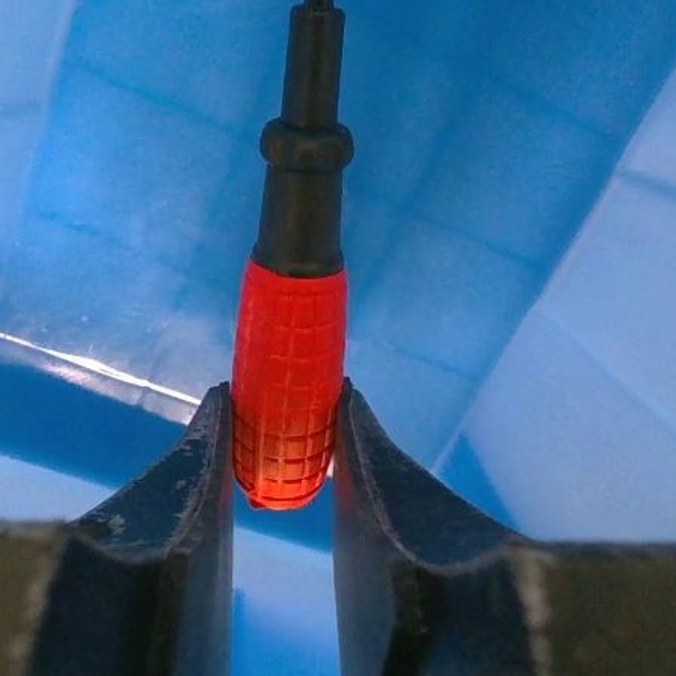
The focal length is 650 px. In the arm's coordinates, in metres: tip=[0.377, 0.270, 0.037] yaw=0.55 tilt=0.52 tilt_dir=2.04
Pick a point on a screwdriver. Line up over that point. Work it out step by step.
Screwdriver: at (290, 346)
Going straight down, the gripper lands at: (288, 404)
Gap right in the image ~ -0.001 m
Gap up in the image ~ 0.024 m
Image right, in the arm's axes = (cos(yaw), sin(yaw)) = (cos(0.55), sin(0.55)) = (0.853, 0.523)
Image up, in the arm's axes = (-sin(yaw), cos(yaw)) = (-0.523, 0.853)
Move = gap right * image right + gap up * image up = -0.001 * (0.853, 0.523) + 0.024 * (-0.523, 0.853) = (-0.013, 0.020) m
New position = tip + move = (0.377, 0.270) + (-0.013, 0.020) = (0.364, 0.290) m
Distance to move = sqrt((-0.013)**2 + 0.020**2) = 0.024 m
Lined up already (within 0.02 m)? 0.024 >= 0.02, so no
